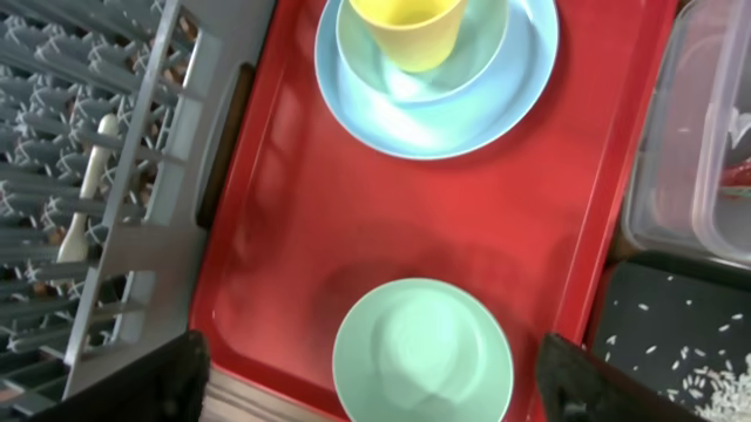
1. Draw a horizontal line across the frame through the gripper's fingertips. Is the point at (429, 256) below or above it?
above
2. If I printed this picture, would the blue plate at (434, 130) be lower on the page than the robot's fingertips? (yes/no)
no
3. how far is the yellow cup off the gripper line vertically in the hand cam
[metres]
up 0.064
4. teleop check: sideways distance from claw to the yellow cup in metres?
right 0.027
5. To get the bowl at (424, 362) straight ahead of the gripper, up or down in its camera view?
down
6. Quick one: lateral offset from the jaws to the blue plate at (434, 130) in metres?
right 0.048
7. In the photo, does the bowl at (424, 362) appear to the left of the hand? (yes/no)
no
